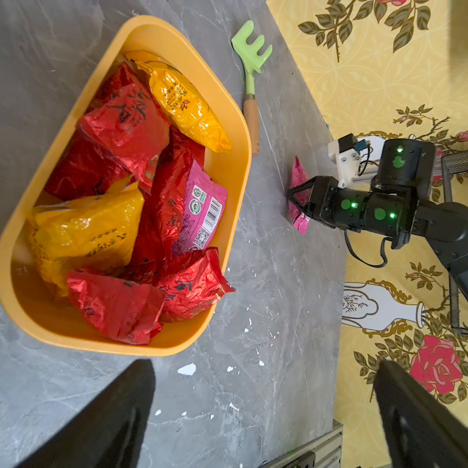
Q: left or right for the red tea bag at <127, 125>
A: Left.
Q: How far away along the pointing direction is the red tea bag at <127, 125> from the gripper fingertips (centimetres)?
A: I'd say 11.7cm.
